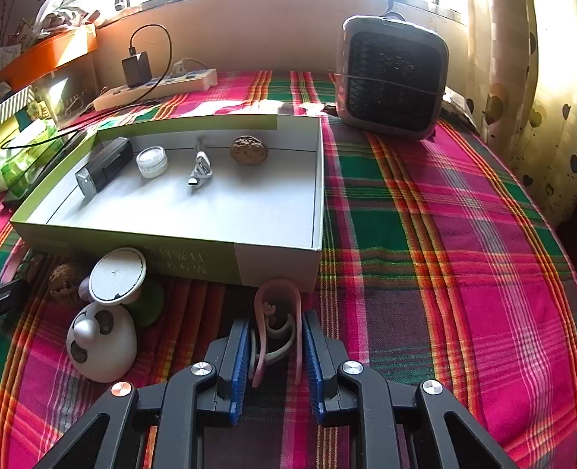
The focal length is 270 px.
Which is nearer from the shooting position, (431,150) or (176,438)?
(176,438)

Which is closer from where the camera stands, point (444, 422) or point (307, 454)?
point (444, 422)

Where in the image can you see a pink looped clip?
(277, 324)

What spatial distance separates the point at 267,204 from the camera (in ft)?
0.599

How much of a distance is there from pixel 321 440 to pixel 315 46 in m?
0.606

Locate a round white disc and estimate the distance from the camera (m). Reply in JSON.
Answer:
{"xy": [117, 274], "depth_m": 0.106}

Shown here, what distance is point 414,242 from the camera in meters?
0.165

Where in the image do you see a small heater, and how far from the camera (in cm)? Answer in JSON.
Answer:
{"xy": [392, 77], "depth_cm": 21.6}

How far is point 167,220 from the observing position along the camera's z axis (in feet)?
0.566

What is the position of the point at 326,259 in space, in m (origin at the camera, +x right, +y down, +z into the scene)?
(0.022, 0.014, 0.154)

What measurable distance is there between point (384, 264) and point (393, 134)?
0.587 feet

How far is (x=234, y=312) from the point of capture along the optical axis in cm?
13.0

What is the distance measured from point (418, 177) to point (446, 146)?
0.110 metres

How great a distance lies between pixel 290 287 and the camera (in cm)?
11.9

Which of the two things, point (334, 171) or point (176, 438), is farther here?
point (334, 171)

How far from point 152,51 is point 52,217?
50.5cm

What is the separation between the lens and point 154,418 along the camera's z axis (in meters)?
0.057

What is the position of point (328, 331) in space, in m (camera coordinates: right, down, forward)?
(0.020, 0.048, 0.125)

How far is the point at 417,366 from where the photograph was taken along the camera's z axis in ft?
0.362

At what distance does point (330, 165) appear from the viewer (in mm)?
222
